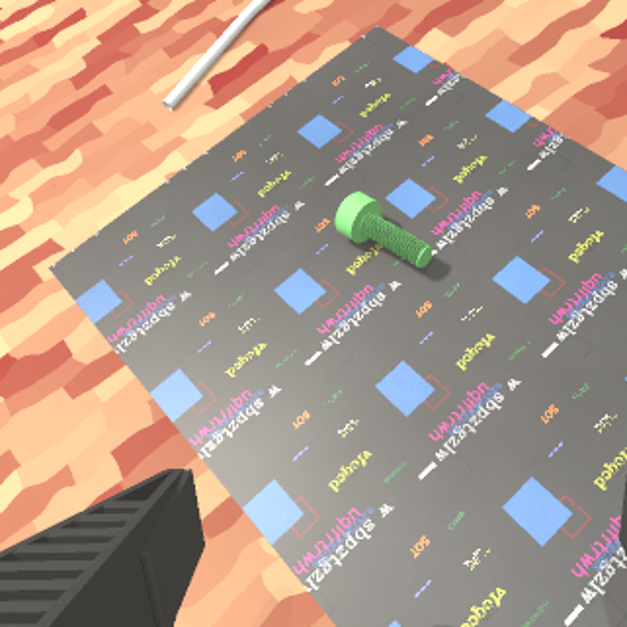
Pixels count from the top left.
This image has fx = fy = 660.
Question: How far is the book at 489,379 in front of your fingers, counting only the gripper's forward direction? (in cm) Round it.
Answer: Looks like 7 cm.

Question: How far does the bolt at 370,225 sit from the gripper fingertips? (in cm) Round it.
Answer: Looks like 11 cm.

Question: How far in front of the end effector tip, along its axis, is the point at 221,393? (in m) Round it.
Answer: Around 0.08 m forward.

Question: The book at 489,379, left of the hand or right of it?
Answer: From what I can see, right.

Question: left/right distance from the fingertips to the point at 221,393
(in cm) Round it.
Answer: From here, 6 cm left.

